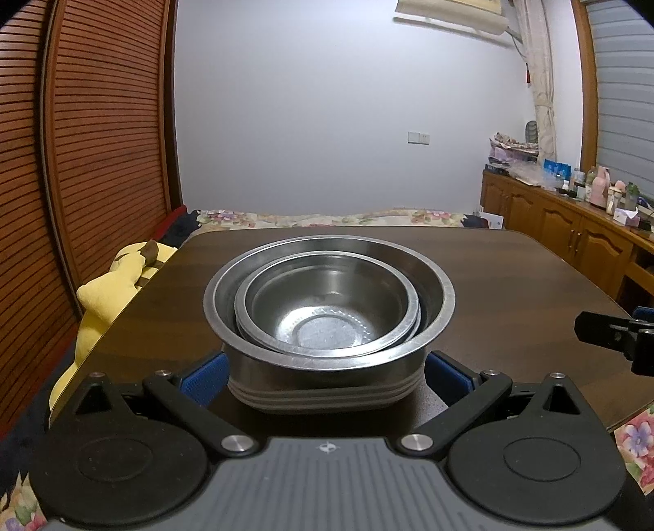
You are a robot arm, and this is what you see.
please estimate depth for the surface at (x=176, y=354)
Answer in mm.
244 mm
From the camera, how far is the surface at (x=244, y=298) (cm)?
21.0 cm
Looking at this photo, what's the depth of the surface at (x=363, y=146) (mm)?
2057 mm
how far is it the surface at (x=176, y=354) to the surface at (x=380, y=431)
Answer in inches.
7.3 in
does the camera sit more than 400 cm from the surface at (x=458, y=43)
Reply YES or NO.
NO
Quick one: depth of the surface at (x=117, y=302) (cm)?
43.2 cm
